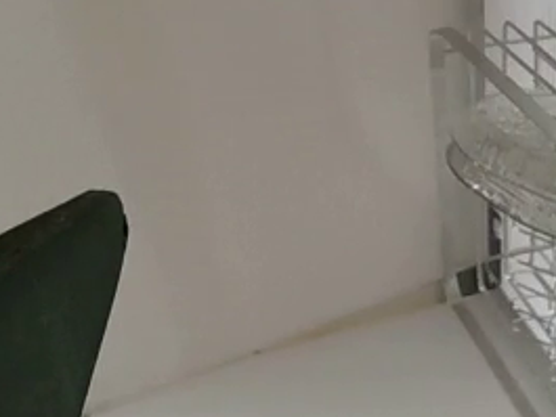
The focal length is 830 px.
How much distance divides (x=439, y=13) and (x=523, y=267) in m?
0.30

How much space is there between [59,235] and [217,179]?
72.0 centimetres

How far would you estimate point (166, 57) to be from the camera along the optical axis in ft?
2.48

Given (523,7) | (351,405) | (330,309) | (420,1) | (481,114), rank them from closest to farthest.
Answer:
(481,114), (523,7), (420,1), (351,405), (330,309)

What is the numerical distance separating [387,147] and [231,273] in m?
0.22

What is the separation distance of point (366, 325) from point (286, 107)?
0.33 metres

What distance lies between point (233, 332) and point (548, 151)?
1.751 ft

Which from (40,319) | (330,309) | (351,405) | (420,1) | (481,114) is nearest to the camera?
(40,319)

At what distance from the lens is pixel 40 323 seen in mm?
122

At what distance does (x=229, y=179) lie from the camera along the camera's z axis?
0.85 meters

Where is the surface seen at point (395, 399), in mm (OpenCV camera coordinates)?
(132, 211, 932)

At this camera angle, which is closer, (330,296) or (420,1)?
(420,1)

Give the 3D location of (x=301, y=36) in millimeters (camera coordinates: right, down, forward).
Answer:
(22, -164, 779)

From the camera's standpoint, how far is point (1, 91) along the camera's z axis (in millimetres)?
730

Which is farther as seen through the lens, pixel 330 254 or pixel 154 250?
pixel 330 254

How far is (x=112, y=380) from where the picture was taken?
3.144 feet

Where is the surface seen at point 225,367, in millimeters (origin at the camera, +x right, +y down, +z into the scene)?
(-58, 183, 998)

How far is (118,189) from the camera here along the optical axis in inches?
32.28

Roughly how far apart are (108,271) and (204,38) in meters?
0.63

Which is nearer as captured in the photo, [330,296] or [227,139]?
[227,139]

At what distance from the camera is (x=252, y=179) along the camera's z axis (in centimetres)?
85.9

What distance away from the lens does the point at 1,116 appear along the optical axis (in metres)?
0.74

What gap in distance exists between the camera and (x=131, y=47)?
2.422 feet
